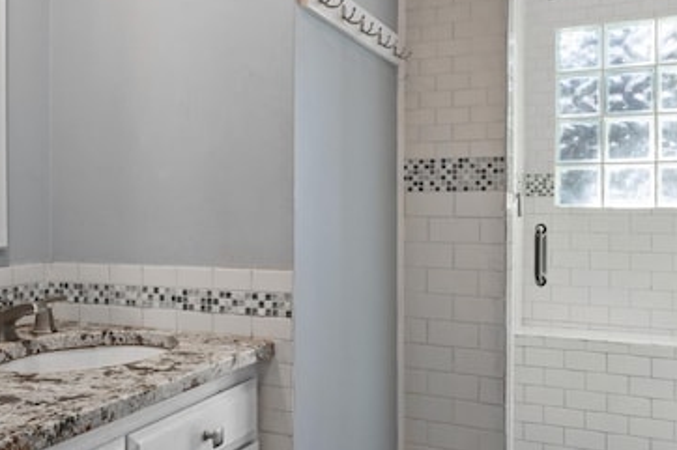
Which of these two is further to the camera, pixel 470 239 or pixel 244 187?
pixel 470 239

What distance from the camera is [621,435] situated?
98.7 inches

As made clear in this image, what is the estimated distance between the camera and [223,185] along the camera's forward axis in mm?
1782

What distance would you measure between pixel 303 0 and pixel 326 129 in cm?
37

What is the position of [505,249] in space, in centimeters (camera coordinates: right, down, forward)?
(57, 8, 235)

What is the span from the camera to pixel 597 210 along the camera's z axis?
96.7 inches

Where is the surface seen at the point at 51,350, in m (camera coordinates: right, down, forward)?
(-0.74, 0.32, 1.74)

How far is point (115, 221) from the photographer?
6.33ft

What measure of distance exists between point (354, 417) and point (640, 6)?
5.46ft

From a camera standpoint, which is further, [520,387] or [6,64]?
[520,387]

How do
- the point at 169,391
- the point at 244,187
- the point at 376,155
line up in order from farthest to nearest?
1. the point at 376,155
2. the point at 244,187
3. the point at 169,391

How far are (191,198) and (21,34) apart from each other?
2.35 ft

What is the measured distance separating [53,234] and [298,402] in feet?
2.98

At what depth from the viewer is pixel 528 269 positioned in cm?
248

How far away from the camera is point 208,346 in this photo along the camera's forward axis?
5.51ft

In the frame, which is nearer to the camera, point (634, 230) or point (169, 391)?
point (169, 391)

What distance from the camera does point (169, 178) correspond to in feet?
6.06

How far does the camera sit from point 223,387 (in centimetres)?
162

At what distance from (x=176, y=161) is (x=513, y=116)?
1.18 metres

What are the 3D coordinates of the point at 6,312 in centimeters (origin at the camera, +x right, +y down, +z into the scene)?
(-81, 21, 165)

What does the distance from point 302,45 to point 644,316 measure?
162cm

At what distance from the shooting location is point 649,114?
2359 millimetres

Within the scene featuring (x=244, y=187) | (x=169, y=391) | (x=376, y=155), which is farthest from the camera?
(x=376, y=155)
